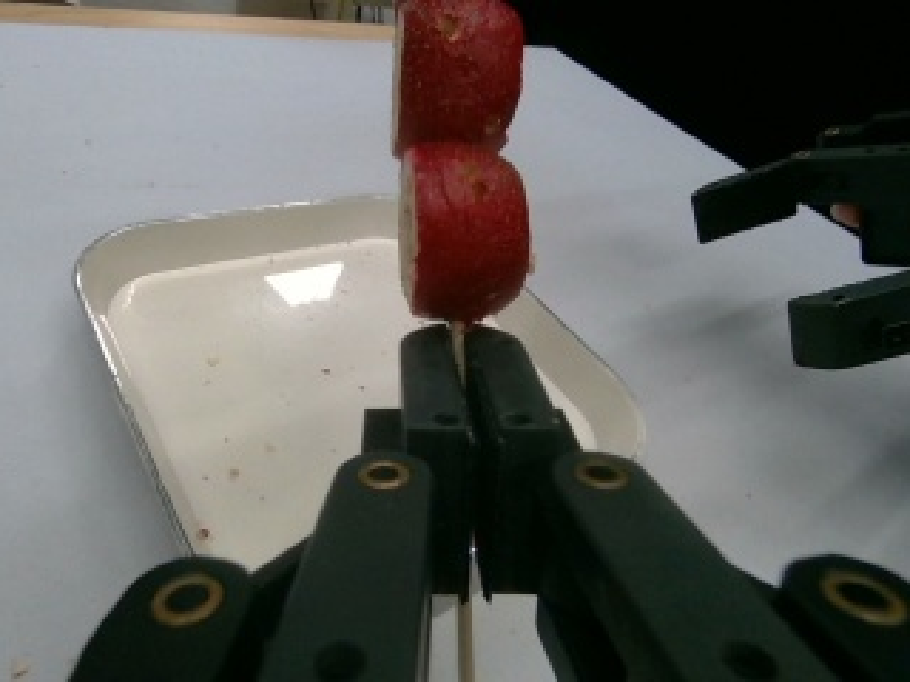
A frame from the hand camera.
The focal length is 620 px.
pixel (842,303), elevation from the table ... 7.6 centimeters
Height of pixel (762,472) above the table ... 0.0 centimeters
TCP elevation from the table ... 7.2 centimeters
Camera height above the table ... 15.0 centimeters
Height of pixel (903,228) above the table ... 7.7 centimeters
